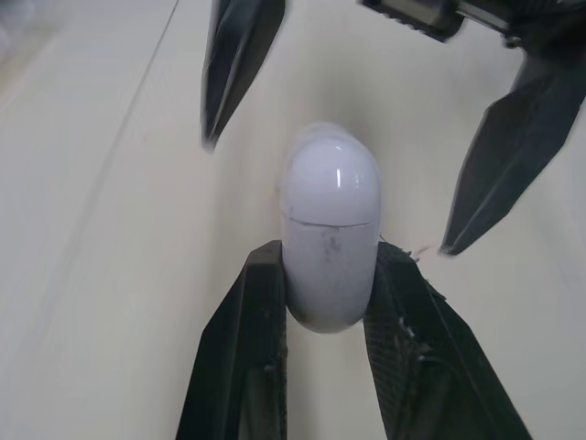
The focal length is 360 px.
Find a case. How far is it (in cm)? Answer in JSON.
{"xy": [328, 229], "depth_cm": 6.9}
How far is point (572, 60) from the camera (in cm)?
10.1
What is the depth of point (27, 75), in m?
0.336
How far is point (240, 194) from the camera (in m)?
0.244
